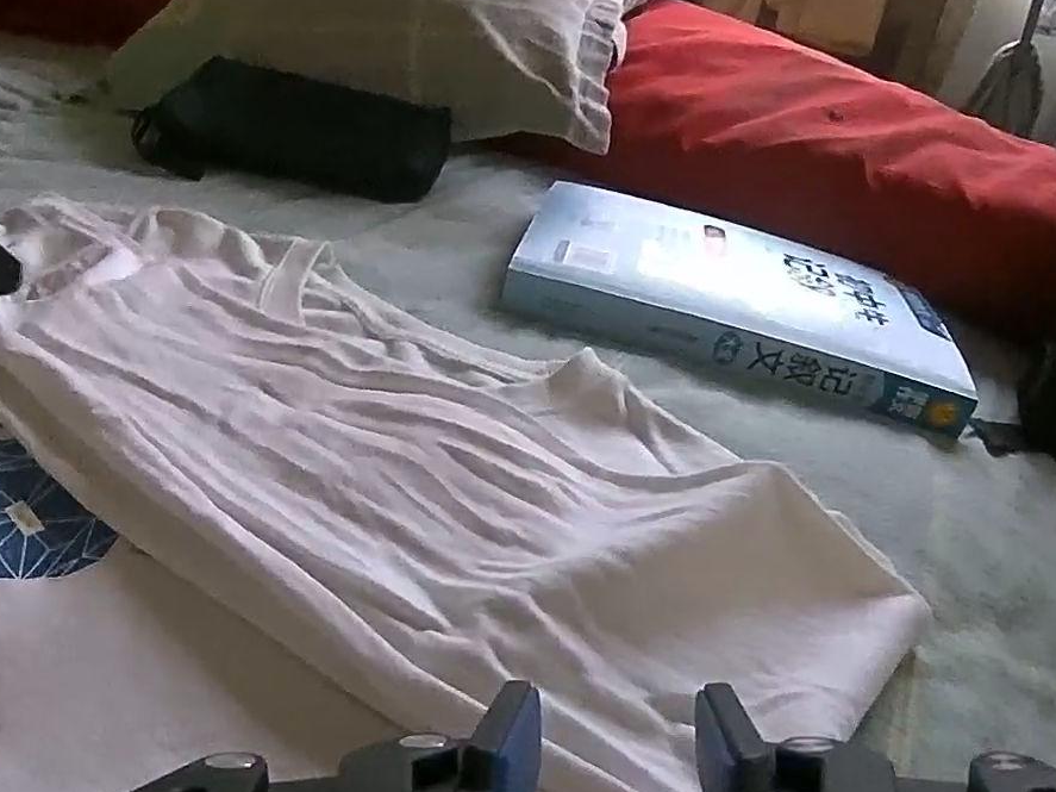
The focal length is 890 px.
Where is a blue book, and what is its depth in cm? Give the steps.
Position in the image: (745, 315)
Endpoints: (521, 238), (975, 380)
Span in the image = sqrt((975 - 521)^2 + (380 - 238)^2) = 476 px
Real span: about 26.0 cm
Distance = focal length * real span / span in the image = 890 * 26.0 / 476 = 48.6 cm
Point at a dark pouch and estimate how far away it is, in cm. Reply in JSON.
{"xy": [293, 130], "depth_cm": 52.0}
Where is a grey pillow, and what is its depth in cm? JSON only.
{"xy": [412, 5], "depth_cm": 56.4}
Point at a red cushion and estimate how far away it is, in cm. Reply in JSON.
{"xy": [829, 148], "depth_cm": 64.5}
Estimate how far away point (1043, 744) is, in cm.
27.0
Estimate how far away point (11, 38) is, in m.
0.703
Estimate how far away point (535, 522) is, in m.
0.263
